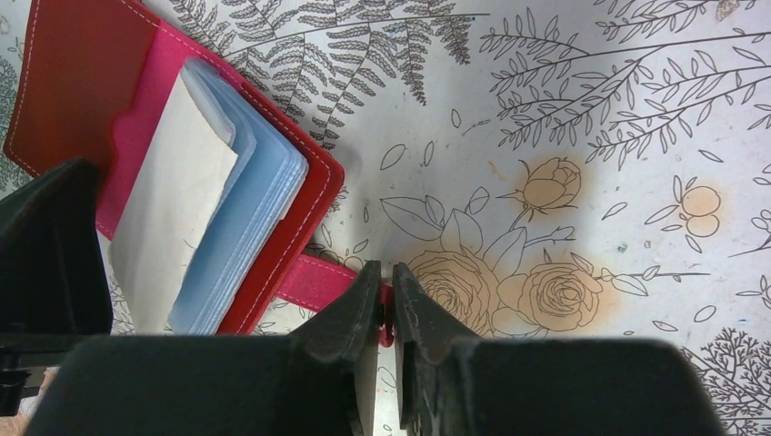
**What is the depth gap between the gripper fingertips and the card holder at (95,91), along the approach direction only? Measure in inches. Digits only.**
2.8

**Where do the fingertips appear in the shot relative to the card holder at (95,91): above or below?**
below

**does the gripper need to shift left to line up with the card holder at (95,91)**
yep

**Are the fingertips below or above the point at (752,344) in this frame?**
above

